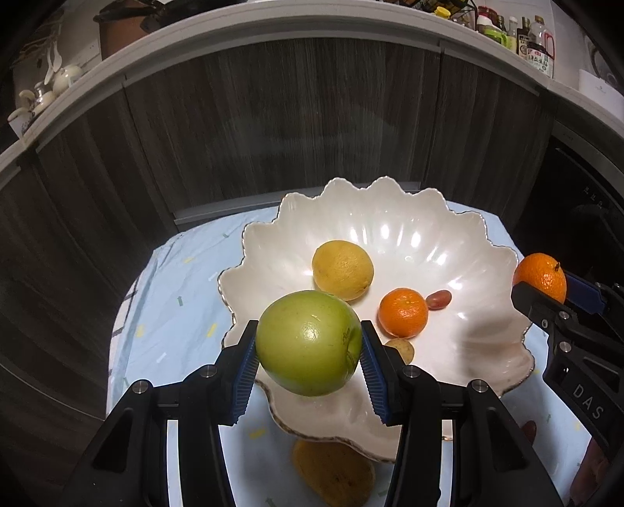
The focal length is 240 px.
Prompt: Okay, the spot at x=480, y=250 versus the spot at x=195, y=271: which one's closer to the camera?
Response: the spot at x=480, y=250

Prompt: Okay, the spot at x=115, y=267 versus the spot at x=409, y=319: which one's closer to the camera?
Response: the spot at x=409, y=319

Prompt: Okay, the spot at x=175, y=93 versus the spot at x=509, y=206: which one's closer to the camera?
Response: the spot at x=175, y=93

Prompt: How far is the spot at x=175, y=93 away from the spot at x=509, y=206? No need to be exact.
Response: 90 cm

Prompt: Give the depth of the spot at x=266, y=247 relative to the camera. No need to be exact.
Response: 23 cm

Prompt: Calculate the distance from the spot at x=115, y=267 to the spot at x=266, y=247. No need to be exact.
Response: 64 cm

